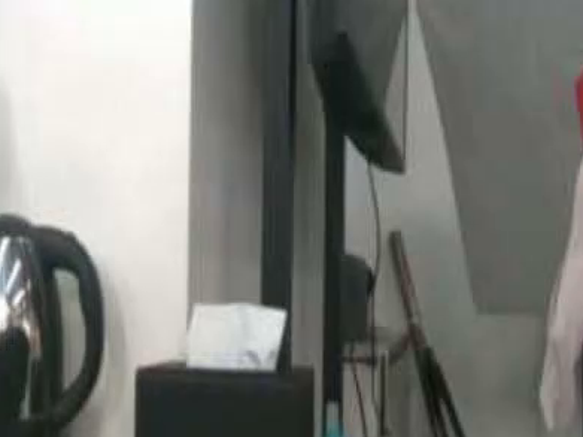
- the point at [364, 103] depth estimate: 1.065 m
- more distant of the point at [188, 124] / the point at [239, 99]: the point at [239, 99]
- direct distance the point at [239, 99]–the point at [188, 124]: 0.180 m
